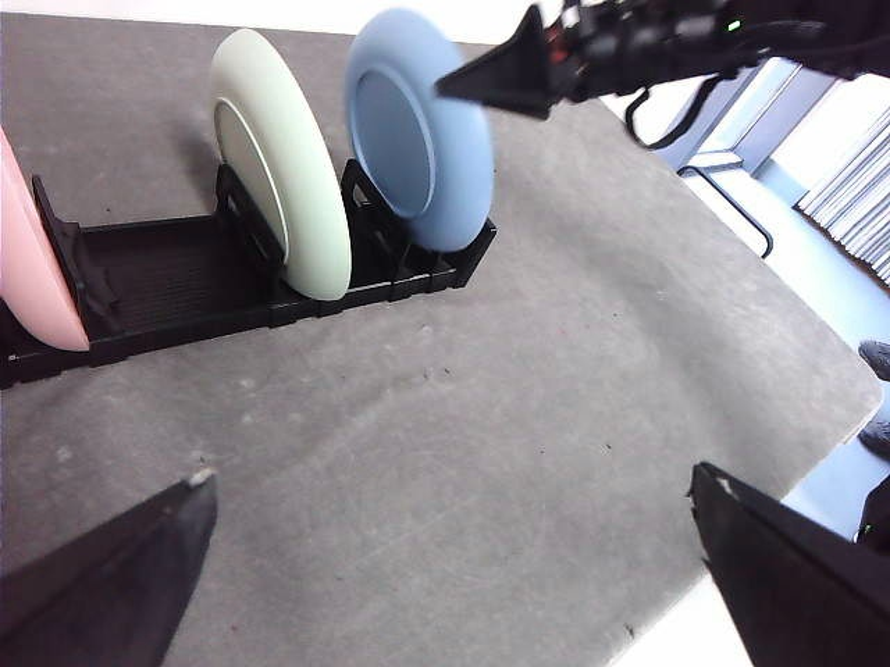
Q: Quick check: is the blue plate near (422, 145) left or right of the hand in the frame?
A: Left.
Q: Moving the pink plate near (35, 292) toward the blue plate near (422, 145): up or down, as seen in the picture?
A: Up.
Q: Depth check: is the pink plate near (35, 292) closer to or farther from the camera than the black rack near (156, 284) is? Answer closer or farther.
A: Closer.
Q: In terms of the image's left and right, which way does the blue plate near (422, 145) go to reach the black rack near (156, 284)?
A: Left.
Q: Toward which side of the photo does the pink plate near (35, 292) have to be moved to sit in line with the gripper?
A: Right.
